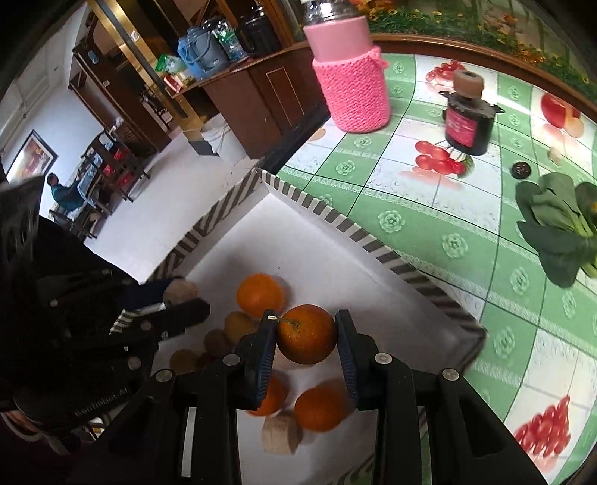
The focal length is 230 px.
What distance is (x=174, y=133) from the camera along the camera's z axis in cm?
290.9

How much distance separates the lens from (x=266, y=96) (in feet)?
3.345

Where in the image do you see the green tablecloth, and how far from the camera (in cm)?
(429, 224), 17.1 cm

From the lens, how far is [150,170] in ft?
8.055

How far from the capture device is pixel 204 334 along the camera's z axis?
180mm

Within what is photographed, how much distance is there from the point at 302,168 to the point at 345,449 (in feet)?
0.884

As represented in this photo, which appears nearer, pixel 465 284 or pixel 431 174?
pixel 465 284

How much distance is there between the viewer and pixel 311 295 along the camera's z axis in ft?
0.560

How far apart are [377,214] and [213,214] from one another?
146 mm

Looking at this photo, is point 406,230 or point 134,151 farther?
point 134,151

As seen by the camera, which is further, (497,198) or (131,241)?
(131,241)

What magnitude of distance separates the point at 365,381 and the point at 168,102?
2.200 metres

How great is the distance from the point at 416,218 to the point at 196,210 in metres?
1.700

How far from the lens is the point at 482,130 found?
6.08 inches

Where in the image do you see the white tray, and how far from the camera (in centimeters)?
(325, 239), 18.7 centimeters

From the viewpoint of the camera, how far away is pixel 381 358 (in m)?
0.077

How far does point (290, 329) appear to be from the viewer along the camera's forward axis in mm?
105

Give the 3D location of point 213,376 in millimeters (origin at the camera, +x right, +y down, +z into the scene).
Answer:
(-31, 41, 67)

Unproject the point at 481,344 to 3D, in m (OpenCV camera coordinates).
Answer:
(0.099, 0.049, 0.094)
